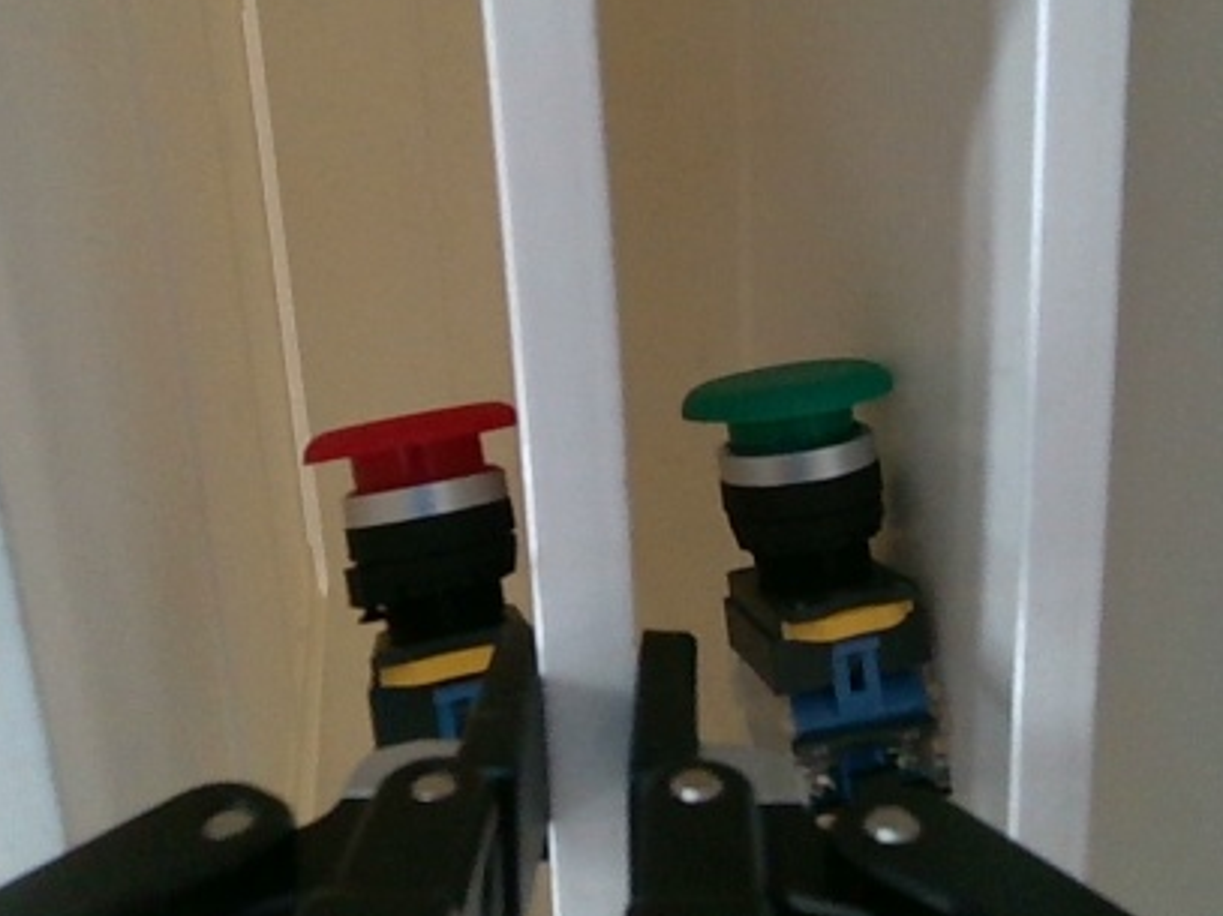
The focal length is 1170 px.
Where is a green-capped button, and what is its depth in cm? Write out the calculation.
Location: (788, 406)
Endpoints: (683, 416), (866, 401)
Size in pixels = sqrt((866 - 683)^2 + (416 - 401)^2) = 184 px
Actual size ≈ 3.3 cm
Distance = focal length * actual size / size in pixels = 1170 * 3.3 / 184 = 21.0 cm
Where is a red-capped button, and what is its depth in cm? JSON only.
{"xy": [434, 445], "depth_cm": 20.3}
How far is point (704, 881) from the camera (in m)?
0.10
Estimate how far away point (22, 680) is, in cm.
12.2
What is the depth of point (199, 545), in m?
0.22
